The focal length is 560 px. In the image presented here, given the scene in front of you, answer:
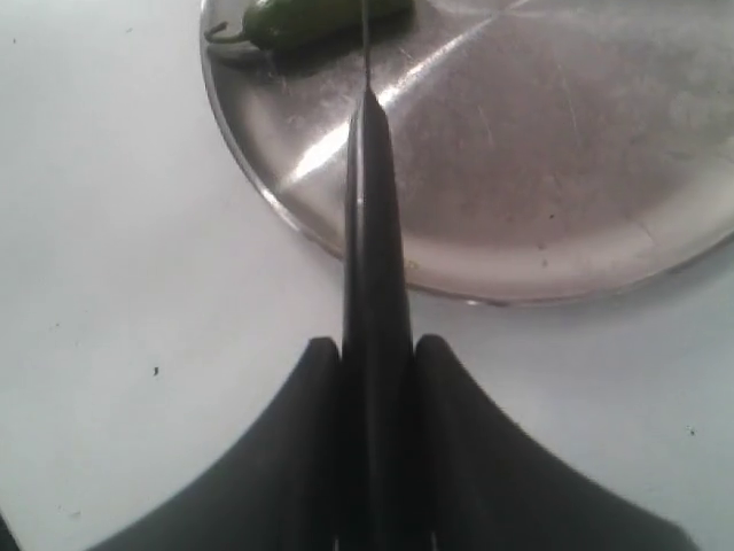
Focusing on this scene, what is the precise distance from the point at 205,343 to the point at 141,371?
2.7 centimetres

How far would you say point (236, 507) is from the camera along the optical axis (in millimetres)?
64

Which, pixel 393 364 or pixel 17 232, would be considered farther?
pixel 17 232

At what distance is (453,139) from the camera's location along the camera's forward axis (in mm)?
233

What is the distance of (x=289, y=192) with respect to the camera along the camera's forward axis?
0.228m

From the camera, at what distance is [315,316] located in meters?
0.221

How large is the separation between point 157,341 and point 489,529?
0.191 metres

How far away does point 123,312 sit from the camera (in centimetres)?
23.0

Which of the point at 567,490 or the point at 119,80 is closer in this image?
the point at 567,490

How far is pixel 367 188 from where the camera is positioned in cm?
13.0

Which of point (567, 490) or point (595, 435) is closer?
point (567, 490)

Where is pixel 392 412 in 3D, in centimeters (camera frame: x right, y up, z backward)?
(0.5, -2.8, -10.0)

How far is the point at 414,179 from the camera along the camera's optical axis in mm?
229

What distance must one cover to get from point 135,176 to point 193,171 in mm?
26

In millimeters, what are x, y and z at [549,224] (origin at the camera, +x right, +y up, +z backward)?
(71, 11, -218)

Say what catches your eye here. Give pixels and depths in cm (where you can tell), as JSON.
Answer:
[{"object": "knife", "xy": [373, 230], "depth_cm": 12.3}, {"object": "vegetable", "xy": [310, 17]}]

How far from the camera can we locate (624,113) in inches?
8.97

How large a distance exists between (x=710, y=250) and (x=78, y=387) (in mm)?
245
